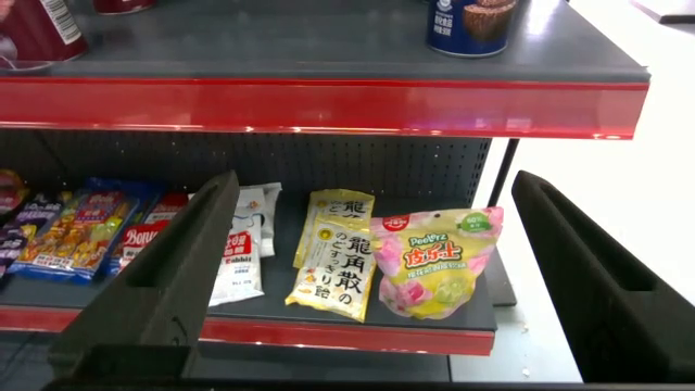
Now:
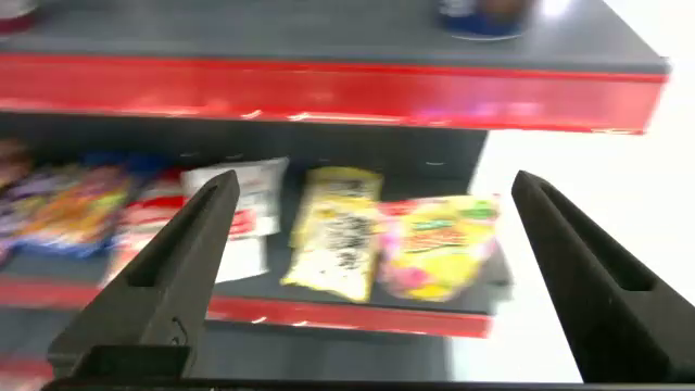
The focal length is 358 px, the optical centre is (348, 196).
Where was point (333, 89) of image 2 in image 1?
[330, 102]
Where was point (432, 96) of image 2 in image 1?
[424, 106]
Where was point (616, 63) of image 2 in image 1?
[596, 72]
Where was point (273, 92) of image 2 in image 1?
[272, 106]
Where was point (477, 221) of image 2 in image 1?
[476, 234]
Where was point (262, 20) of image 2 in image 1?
[261, 40]
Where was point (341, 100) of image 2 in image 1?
[337, 112]
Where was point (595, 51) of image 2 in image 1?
[576, 62]
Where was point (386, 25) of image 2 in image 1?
[378, 43]
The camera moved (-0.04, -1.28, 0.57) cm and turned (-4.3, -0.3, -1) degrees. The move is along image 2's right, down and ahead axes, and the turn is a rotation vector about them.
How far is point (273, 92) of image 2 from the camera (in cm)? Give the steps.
In image 1: (272, 106)
Lens distortion: small
With the camera's turn undone = (272, 106) rotated by (4.3, 0.3, 1) degrees = (274, 76)
Shift in y = 76 - 92 = -16 px
Pixels from centre = 76 - 196 = -120 px
Depth = (focal length * move down - pixels from centre * move ahead) / shift = (358 * (-1.28) - (-120) * 0.57) / (-16) = (-458.24 - (-68.4)) / (-16) = -389.84 / (-16) = 24.4 cm
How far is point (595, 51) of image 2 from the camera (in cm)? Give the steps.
In image 1: (576, 62)
Lens distortion: small
With the camera's turn undone = (576, 62) rotated by (4.3, 0.3, 1) degrees = (589, 34)
Shift in y = 34 - 51 = -17 px
Pixels from centre = 34 - 196 = -162 px
Depth = (focal length * move down - pixels from centre * move ahead) / shift = (358 * (-1.28) - (-162) * 0.57) / (-17) = (-458.24 - (-92.34)) / (-17) = -365.9 / (-17) = 21.5 cm
